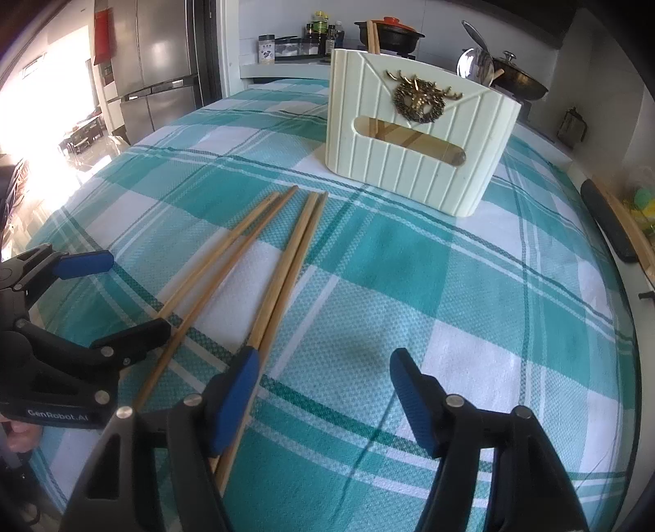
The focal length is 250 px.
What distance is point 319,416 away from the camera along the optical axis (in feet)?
0.37

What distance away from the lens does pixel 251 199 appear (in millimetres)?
204

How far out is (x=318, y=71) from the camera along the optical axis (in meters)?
0.52

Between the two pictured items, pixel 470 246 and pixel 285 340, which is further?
pixel 470 246

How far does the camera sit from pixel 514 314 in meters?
0.15

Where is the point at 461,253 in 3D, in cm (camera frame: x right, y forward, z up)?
(11.1, 18.0, 2.4)

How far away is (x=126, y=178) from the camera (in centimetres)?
24.0

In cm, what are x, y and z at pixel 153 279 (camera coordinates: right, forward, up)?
(-12.3, 15.2, 0.3)

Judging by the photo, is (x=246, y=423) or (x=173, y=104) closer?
(x=246, y=423)

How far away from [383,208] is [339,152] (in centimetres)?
6.9

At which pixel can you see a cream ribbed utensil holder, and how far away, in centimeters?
[409, 175], 19.7 centimeters

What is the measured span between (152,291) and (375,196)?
0.648 feet

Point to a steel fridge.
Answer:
[163, 61]

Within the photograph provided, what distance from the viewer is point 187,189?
214 mm

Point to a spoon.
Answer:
(475, 61)

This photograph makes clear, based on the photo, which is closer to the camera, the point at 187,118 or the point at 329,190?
the point at 329,190

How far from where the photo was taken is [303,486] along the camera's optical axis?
0.294 ft

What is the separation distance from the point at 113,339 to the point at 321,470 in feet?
0.39

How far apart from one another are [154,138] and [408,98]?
41.7 cm

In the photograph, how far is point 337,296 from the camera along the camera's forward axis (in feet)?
0.50
